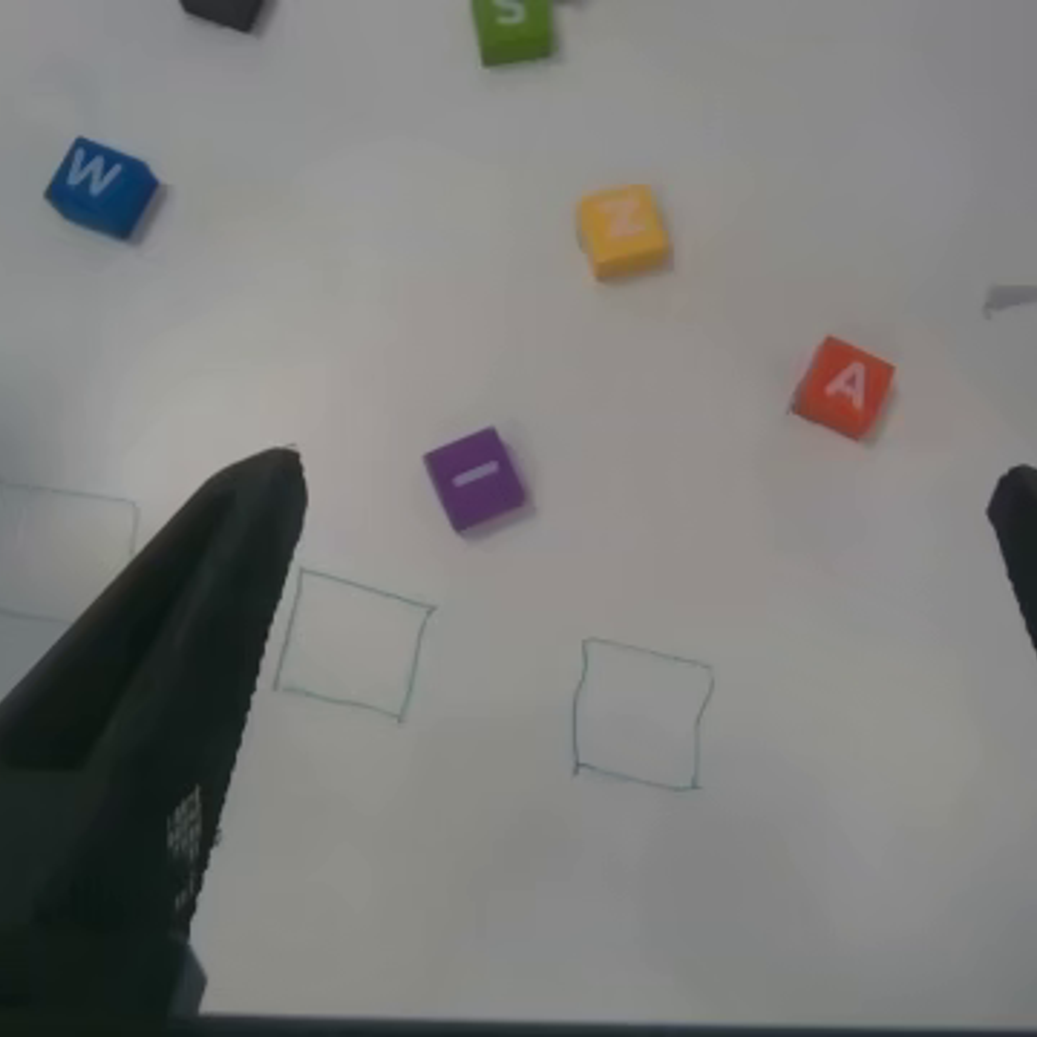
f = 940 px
Quick one: the purple block @ (470, 465) narrower than 70 mm? Answer yes or no.
Yes.

Left or right: which way does the orange-red block @ (848, 378) travel to reach the purple block @ (470, 465) in this shot?
Left.

which direction does the yellow block @ (617, 214) need to be dragged to reach the orange-red block @ (848, 378), right or left?
Right.

In image coordinates, must the orange-red block @ (848, 378) move up or down to reach the yellow block @ (617, 214)?
Up.

Robot gripper fingers open to 10 mm: is the yellow block @ (617, 214) narrow enough to fit between them? Answer yes or no.
No.

Given the purple block @ (470, 465), is the yellow block @ (617, 214) down or up from it in the picture?
Up.

